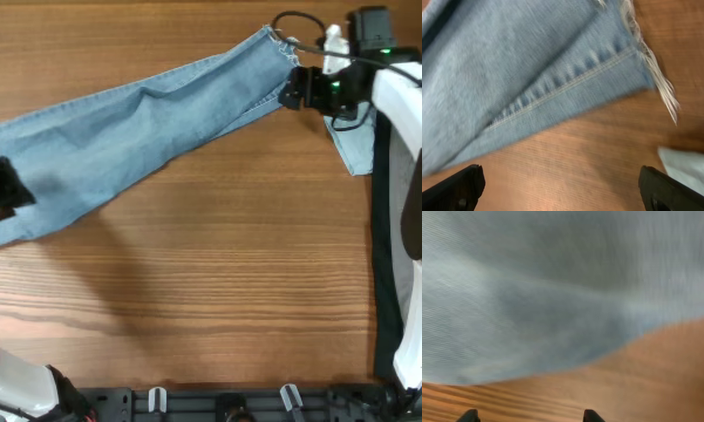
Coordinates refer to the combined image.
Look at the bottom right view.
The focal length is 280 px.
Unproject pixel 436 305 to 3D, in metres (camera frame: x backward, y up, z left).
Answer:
(-0.150, 0.006, 0.071)

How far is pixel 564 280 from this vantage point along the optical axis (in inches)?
6.85

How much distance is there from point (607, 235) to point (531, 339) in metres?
0.08

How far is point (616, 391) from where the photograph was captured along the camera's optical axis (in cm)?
23.1

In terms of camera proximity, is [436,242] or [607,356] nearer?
[436,242]

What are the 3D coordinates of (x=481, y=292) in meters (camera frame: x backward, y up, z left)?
(-0.157, 0.014, 0.047)

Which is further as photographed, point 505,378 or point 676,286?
point 676,286

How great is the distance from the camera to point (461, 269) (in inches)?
5.83

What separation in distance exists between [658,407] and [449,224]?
0.23 meters

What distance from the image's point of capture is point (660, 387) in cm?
24.9

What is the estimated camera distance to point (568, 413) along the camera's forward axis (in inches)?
8.74

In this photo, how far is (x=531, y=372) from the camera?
0.19 meters

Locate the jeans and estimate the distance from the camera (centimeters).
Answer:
(516, 263), 15.8 centimeters

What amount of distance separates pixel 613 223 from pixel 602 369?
10.5 centimetres

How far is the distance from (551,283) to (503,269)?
0.03 metres

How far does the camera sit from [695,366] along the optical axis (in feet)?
0.83

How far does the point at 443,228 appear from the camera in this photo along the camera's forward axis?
137mm

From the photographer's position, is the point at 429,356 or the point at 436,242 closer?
the point at 436,242
